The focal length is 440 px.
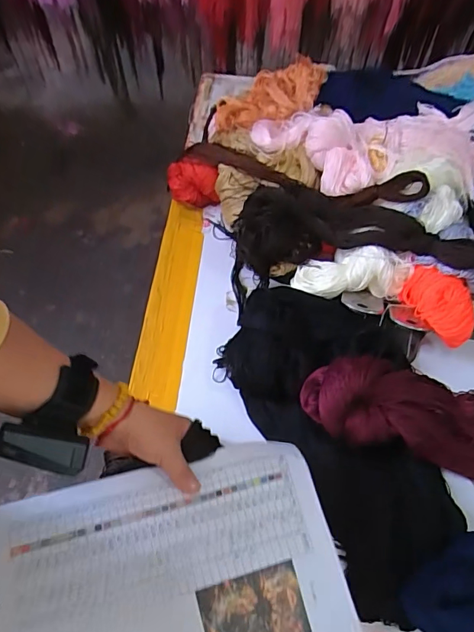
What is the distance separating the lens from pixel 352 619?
377 millimetres

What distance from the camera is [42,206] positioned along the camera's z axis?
1.659m

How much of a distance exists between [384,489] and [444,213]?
0.356m

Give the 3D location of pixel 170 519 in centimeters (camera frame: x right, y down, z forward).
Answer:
(-6.3, 19.1, 39.4)

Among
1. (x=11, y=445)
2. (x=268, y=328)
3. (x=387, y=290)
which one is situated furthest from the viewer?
(x=387, y=290)

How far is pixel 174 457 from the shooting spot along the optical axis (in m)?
0.404

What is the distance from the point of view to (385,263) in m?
0.584

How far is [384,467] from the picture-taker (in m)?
0.485

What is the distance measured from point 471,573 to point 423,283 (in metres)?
0.340

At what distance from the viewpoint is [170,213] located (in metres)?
0.720

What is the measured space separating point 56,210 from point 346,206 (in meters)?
1.300

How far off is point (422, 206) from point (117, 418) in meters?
0.462

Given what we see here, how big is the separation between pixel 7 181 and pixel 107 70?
0.534 m

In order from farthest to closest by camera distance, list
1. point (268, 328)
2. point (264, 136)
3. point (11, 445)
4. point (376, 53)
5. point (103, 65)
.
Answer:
point (103, 65) → point (376, 53) → point (264, 136) → point (268, 328) → point (11, 445)

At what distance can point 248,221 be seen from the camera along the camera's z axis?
618 mm

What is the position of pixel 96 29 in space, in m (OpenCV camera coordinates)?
(-0.456, -0.914, 1.602)

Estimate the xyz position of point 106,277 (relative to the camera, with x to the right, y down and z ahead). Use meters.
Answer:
(-0.420, -0.116, 1.471)

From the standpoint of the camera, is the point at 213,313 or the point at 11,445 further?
the point at 213,313

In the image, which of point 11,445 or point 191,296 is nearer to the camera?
point 11,445

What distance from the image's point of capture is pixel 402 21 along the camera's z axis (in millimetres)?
1219

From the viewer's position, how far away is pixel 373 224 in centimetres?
60.2

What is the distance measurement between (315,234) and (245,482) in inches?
13.81

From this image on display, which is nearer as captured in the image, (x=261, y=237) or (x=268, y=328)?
(x=268, y=328)
